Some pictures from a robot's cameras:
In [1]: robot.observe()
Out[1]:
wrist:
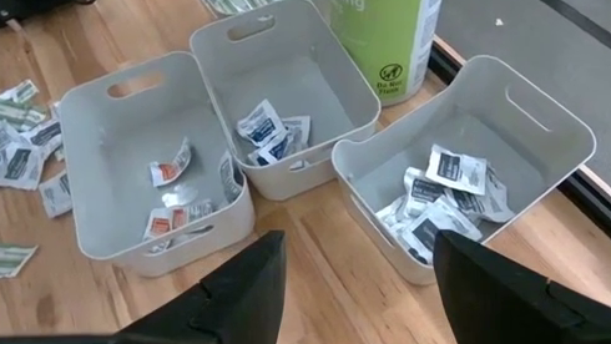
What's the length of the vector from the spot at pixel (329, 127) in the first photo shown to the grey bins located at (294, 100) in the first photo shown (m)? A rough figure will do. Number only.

0.06

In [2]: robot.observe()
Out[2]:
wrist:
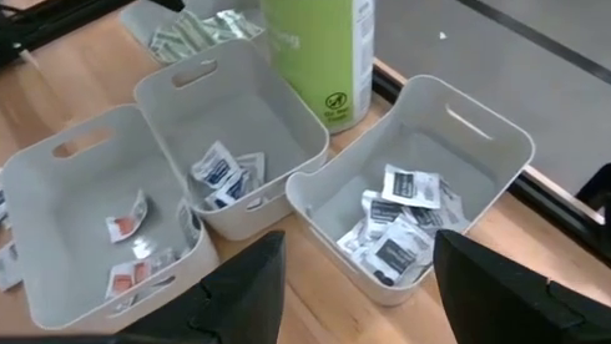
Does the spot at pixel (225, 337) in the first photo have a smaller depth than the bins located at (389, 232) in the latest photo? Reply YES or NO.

YES.

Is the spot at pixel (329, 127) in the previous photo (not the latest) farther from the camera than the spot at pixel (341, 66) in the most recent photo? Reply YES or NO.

YES.

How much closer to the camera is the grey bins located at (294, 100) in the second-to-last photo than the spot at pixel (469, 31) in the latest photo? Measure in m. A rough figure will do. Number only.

1.33

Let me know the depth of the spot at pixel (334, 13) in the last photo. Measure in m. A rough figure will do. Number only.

0.34

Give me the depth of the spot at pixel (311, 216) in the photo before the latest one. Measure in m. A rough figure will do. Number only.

0.40

